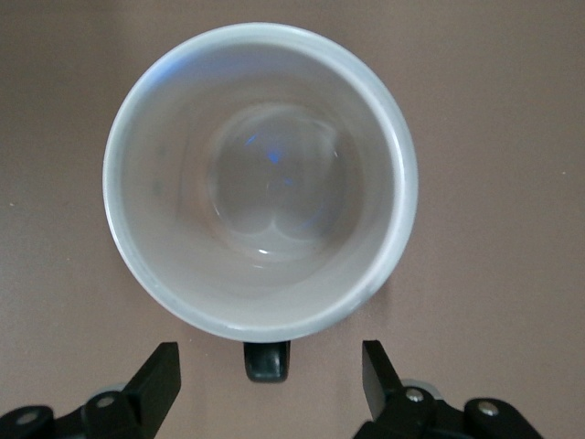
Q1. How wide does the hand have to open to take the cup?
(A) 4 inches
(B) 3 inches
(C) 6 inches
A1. A

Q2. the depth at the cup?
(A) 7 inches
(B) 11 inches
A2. A

